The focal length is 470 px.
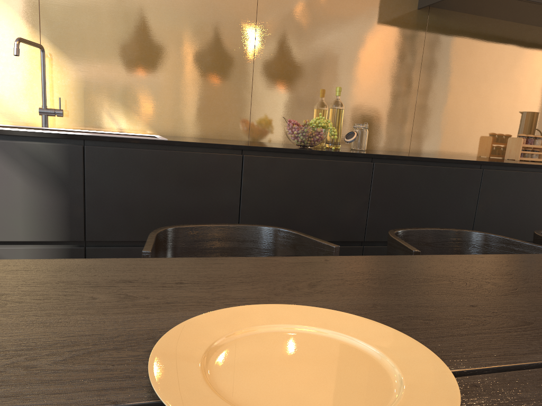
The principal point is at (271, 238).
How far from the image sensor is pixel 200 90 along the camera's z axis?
8.35 feet

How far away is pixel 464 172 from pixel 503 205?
0.33m

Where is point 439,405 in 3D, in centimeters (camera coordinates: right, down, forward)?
(18, 17, 49)

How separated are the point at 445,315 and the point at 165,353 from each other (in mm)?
477

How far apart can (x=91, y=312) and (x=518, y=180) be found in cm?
240

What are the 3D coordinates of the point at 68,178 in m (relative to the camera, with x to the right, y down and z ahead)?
(-0.78, -0.23, 1.80)

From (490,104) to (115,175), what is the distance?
252cm

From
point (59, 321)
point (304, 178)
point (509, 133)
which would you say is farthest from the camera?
point (509, 133)

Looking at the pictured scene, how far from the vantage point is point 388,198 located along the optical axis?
2248 mm

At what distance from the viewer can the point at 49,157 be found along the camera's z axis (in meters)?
1.76

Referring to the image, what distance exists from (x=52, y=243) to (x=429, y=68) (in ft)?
7.87

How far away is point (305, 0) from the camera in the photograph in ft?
8.52

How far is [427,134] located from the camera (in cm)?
303

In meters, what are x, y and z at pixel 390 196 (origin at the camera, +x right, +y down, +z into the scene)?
(0.57, -0.20, 2.25)

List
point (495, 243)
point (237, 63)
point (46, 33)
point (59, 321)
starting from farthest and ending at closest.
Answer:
point (237, 63) → point (46, 33) → point (495, 243) → point (59, 321)

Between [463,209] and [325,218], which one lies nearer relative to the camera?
[325,218]

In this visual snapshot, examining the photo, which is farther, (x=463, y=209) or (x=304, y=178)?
(x=463, y=209)

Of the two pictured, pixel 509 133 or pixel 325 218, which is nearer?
pixel 325 218

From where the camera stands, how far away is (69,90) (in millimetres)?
2355

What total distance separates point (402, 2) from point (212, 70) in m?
1.22

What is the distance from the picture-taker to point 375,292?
87 cm

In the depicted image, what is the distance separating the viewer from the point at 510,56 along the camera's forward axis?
308 cm

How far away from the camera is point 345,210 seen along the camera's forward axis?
219 centimetres
